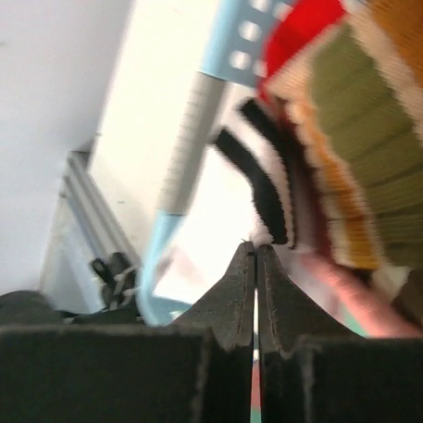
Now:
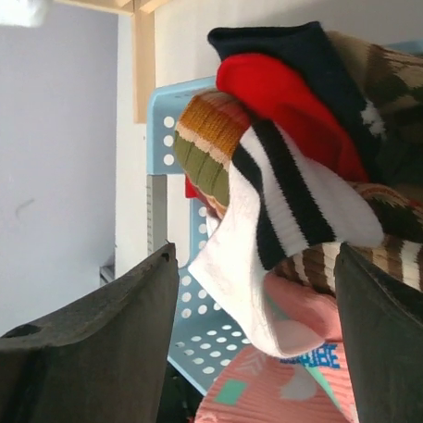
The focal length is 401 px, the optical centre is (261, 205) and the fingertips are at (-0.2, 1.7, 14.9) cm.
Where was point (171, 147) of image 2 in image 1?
[250, 42]
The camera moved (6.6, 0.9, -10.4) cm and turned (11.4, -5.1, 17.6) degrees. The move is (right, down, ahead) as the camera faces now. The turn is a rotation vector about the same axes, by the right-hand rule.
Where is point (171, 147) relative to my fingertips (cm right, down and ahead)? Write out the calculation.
Same point in image 1: (250, 42)
Lens distortion: small
Without the rotation = (250, 42) rotated by (-11.4, 5.1, -17.6) degrees = (251, 133)
Parallax in x = 251 - 171 = 80 px
Pixels from centre = 251 - 261 = -10 px
Depth = (focal length × move right - pixels from centre × move ahead) / parallax = (401 × 6.6 - (-10) × (-10.4)) / 80 = (2646.6 - 104) / 80 = 2542.6 / 80 = 31.8 cm
Right of the camera = (x - centre x) × depth / focal length = (171 - 261) × 31.8 / 401 = -7.1 cm
Down from the camera = (y - centre y) × depth / focal length = (147 - 205) × 31.8 / 401 = -4.6 cm
From the fingertips = (right, down, depth) - fingertips = (-7.1, -4.6, 31.8) - (-0.2, 1.7, 14.9) = (-6.9, -6.3, 16.9) cm
Between the fingers? no
